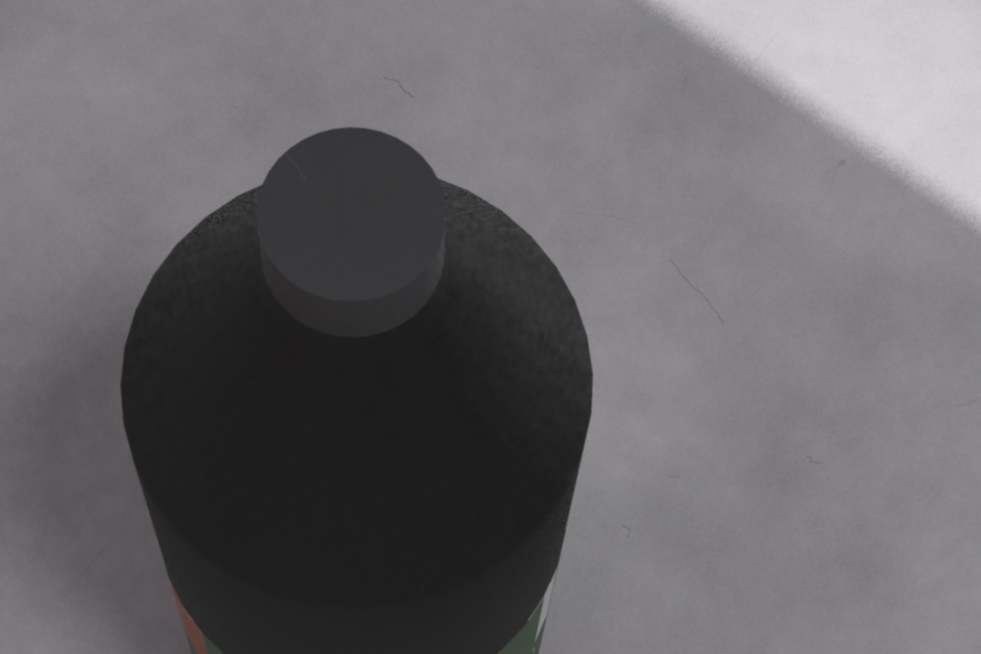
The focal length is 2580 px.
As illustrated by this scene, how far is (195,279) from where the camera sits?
1.508 ft

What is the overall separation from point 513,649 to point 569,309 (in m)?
0.104

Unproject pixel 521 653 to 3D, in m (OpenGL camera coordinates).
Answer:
(0.007, -0.072, -0.572)

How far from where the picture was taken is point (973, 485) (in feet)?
2.373

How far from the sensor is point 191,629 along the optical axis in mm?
559

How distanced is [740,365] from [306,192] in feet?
1.119

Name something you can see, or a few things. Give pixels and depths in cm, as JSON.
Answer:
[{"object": "bottle", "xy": [358, 413], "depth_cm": 43.4}]

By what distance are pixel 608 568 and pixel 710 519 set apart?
0.032 metres

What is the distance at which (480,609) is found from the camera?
1.620 ft

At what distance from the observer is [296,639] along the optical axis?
1.618ft

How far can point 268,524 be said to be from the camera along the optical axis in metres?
0.455

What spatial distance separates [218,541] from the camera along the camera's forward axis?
464 millimetres

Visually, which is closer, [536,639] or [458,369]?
[458,369]

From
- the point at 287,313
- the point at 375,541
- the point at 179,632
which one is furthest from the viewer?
the point at 179,632

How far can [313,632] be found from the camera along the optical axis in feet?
1.592

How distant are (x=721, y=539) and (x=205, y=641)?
20.9 cm

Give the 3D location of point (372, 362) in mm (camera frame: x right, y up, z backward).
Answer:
(-20, -6, -427)

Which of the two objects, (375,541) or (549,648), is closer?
(375,541)
